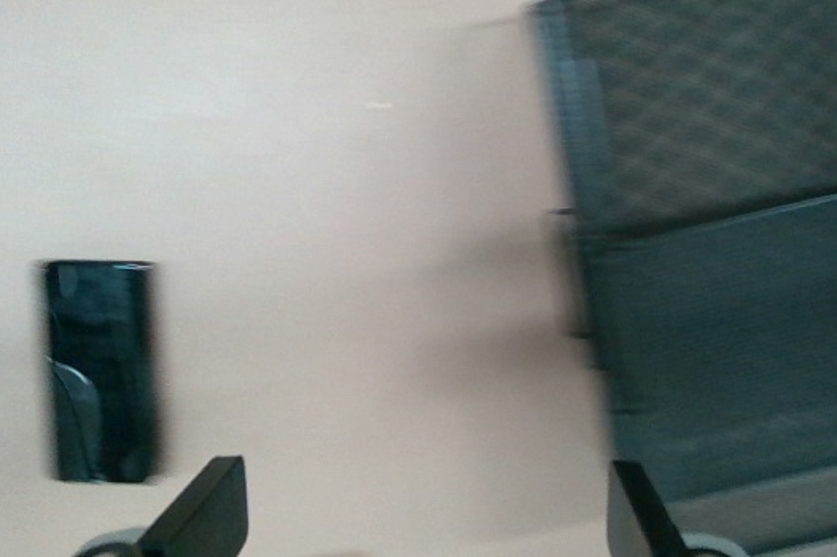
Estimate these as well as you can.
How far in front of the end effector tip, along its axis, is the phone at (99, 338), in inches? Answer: 10.0 inches
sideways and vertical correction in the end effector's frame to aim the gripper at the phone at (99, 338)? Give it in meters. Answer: left 0.242 meters, down 0.028 meters
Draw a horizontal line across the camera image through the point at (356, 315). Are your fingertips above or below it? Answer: below
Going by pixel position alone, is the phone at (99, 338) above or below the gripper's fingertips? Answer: above
